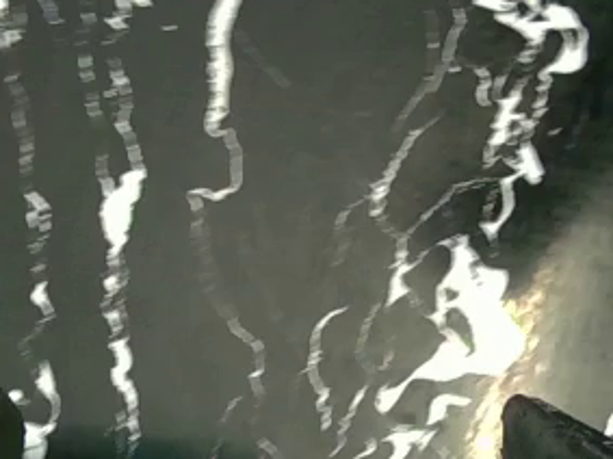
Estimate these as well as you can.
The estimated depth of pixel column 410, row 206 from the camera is 24.2 centimetres.
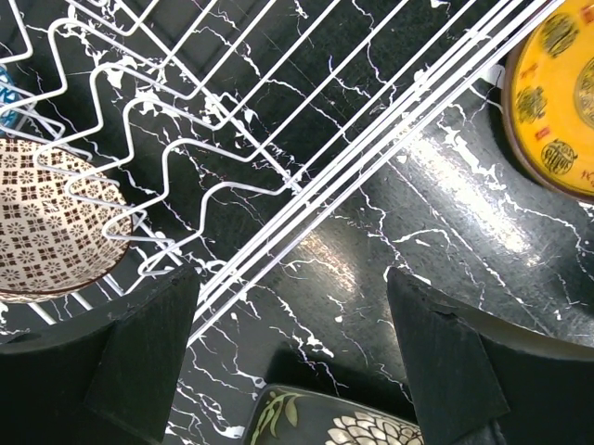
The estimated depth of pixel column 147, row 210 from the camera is 30.4 centimetres.
